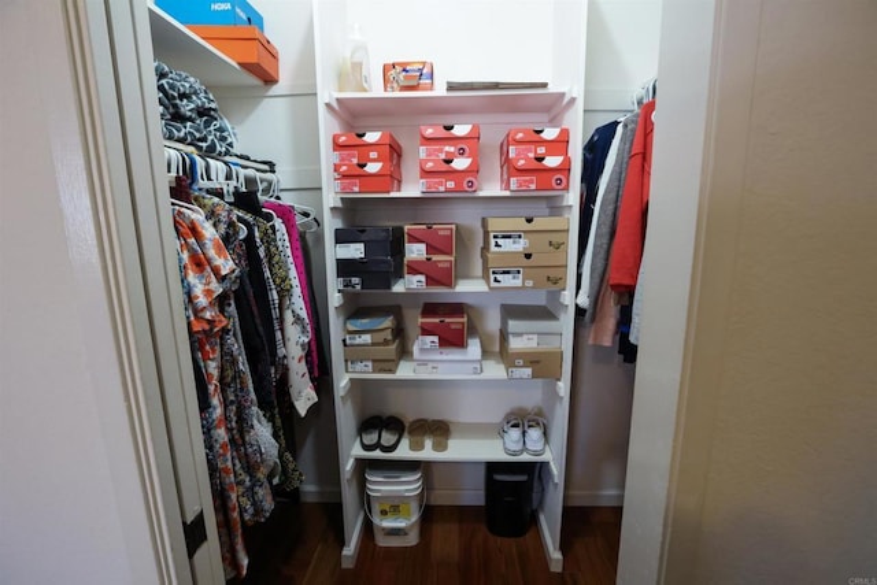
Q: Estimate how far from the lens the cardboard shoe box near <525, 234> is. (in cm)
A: 147.9
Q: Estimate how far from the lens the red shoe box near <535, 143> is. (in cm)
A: 143.5
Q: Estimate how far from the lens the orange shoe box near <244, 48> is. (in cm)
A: 148.1
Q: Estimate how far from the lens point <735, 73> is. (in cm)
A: 61.3
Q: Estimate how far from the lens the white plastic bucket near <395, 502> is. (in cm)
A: 176.0
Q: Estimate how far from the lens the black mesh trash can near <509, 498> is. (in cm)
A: 177.2
